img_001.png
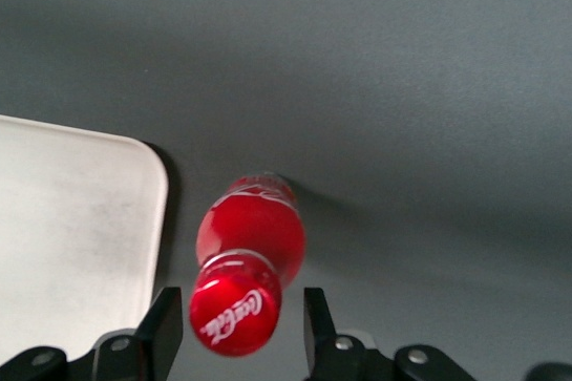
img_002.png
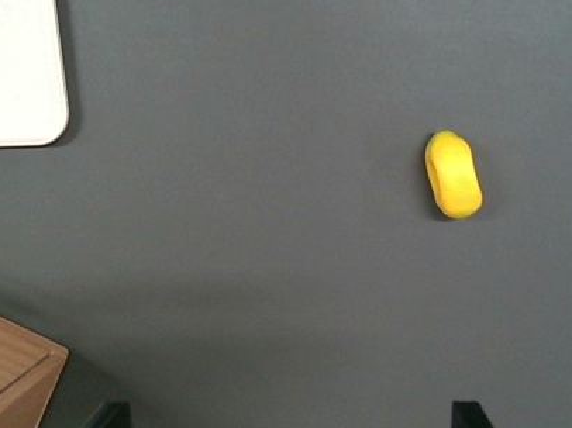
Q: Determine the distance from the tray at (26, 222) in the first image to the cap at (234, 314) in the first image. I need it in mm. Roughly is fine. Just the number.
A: 249
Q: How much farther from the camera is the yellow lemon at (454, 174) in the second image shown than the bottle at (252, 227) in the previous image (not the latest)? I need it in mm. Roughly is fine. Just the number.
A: 362
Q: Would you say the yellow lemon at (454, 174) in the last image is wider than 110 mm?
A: no
